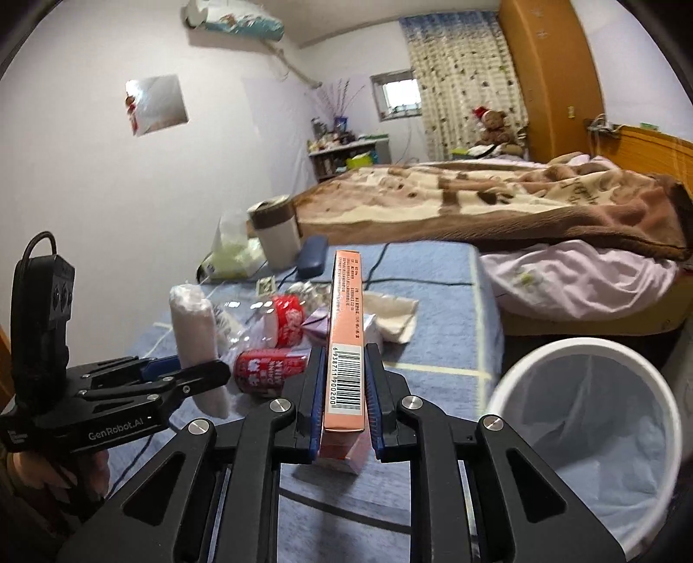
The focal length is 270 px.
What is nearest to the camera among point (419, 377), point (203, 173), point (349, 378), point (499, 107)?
point (349, 378)

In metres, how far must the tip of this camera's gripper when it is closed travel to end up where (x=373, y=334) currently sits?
0.126

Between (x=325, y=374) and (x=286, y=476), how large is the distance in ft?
0.473

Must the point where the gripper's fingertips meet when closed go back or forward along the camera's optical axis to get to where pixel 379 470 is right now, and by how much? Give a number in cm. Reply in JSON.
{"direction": "forward", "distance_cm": 3.7}

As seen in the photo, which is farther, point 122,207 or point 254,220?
point 122,207

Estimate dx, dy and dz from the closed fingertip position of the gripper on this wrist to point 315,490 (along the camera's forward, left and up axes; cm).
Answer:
(3.1, 2.0, -11.9)

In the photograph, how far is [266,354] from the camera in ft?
0.798

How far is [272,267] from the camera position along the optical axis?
0.526 m

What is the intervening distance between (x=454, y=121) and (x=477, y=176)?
1.438 metres

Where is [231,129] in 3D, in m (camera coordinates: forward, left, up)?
(1.528, 0.761, 1.113)

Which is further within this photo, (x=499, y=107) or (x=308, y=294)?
(x=499, y=107)

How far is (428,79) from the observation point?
1825mm

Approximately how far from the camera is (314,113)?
7.808ft

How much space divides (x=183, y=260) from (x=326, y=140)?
1.833 meters

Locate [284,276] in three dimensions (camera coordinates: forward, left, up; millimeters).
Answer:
(488, 102, 20)

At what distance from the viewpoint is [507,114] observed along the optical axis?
5.502ft

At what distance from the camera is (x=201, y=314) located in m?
0.145

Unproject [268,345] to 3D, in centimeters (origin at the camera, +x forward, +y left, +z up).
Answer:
(27.0, 7.5, -6.1)

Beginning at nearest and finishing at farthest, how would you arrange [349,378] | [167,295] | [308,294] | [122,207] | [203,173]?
[349,378] < [308,294] < [122,207] < [167,295] < [203,173]

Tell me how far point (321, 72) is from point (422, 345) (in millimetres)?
3038

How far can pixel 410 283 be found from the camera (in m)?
0.370

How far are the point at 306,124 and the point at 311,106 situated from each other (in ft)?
0.896

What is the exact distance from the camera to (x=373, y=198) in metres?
1.002

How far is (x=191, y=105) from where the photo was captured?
3.912ft

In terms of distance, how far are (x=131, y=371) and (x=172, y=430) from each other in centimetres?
12.6

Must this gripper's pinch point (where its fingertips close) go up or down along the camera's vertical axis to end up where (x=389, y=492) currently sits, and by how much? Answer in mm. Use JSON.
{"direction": "down", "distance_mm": 111}

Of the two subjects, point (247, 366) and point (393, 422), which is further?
point (247, 366)
